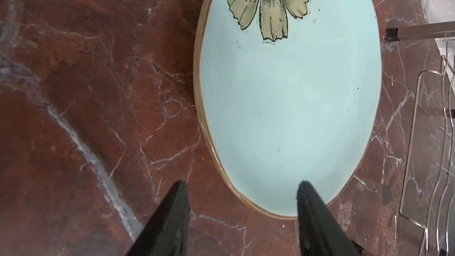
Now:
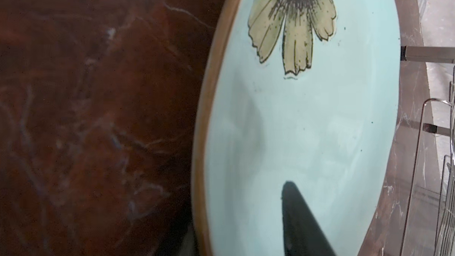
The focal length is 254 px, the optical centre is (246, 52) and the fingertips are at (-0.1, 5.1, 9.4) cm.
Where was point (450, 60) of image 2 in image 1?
[437, 35]
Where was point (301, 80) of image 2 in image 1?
[279, 45]
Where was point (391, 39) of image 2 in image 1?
[366, 18]
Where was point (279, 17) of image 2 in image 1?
[254, 0]
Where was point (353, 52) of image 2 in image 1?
[330, 28]
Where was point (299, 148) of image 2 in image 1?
[282, 95]
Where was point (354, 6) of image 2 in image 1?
out of view
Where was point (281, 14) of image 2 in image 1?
out of view
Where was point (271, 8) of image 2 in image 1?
out of view
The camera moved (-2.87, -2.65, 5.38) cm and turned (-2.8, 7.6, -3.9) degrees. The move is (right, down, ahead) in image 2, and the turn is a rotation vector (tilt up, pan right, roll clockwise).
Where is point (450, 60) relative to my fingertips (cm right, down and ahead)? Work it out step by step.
In image 1: (437, 35)
Lens distortion: small
Without the rotation = (437, 35) rotated by (2.8, -7.6, 3.9) degrees = (390, 35)
Disparity in x = 390 − 450 = -60 px
Pixels from centre = 390 − 246 = 144 px
Depth = (focal length × move right − pixels from centre × move ahead) / disparity = (254 × (-2.87) − 144 × 5.38) / (-60) = (-728.98 − 774.72) / (-60) = -1503.7 / (-60) = 25.1 cm
Right of the camera = (x − centre x) × depth / focal length = (450 − 246) × 25.1 / 254 = 20.2 cm
Down from the camera = (y − centre y) × depth / focal length = (60 − 52) × 25.1 / 254 = 0.8 cm
From the fingertips = (right, down, depth) − fingertips = (20.2, 0.8, 25.1) − (-0.1, 5.1, 9.4) = (20.3, -4.3, 15.7) cm
Between the fingers? no
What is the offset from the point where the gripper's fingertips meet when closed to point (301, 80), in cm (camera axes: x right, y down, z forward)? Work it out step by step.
In image 1: (279, 45)
Lens distortion: small
Without the rotation = (279, 45) rotated by (2.8, -7.6, 3.9) degrees = (246, 34)
Disparity in x = 246 − 301 = -55 px
Pixels from centre = 246 − 246 = 0 px
Depth = (focal length × move right − pixels from centre × move ahead) / disparity = (254 × (-2.87) − 0 × 5.38) / (-55) = (-728.98 − 0) / (-55) = -728.98 / (-55) = 13.3 cm
Right of the camera = (x − centre x) × depth / focal length = (301 − 246) × 13.3 / 254 = 2.9 cm
Down from the camera = (y − centre y) × depth / focal length = (80 − 52) × 13.3 / 254 = 1.5 cm
From the fingertips = (right, down, depth) − fingertips = (2.9, 1.5, 13.3) − (-0.1, 5.1, 9.4) = (3.0, -3.6, 3.9) cm
Between the fingers? no
